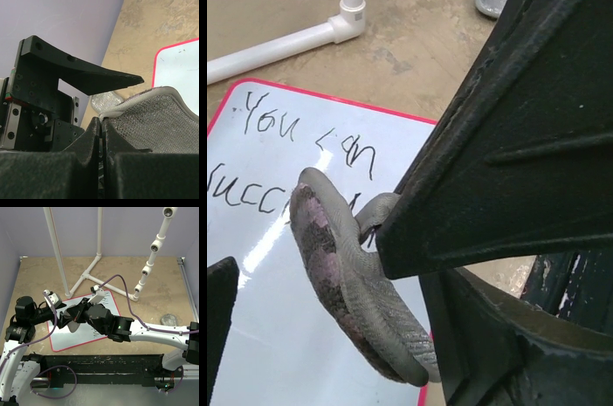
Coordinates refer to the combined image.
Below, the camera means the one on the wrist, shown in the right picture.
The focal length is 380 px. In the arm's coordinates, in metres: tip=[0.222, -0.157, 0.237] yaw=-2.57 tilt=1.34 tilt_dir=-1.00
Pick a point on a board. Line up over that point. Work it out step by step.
Board: pixel (267, 336)
Going straight down, the gripper lands at: (335, 261)
Offset right in the picture ≈ -0.069 m
Offset up in the picture ≈ 0.004 m
Picture right, in the arm's axes = (cos(yaw), sin(yaw)) = (cos(-2.57), sin(-2.57)) = (-0.841, -0.541)
Picture up, in the arm's axes = (-sin(yaw), cos(yaw)) = (0.541, -0.841)
Move = offset right · picture right + offset up · picture up = -0.069 · (-0.841, -0.541) + 0.004 · (0.541, -0.841) = (0.060, 0.034) m
Target = tip + move = (0.222, -0.157) + (0.060, 0.034) = (0.282, -0.123) m
Length of the move = √(0.060² + 0.034²) = 0.069 m
Lined up already (within 0.02 m)? 0.069 ≥ 0.02, so no
